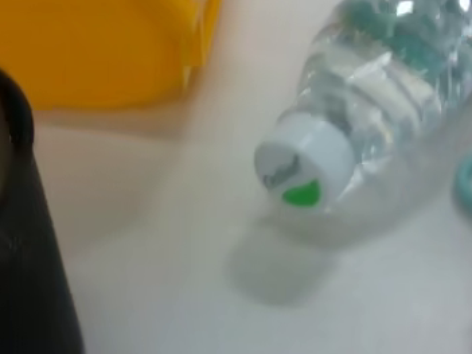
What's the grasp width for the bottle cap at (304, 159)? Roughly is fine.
3 cm
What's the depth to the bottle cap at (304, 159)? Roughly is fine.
27 cm
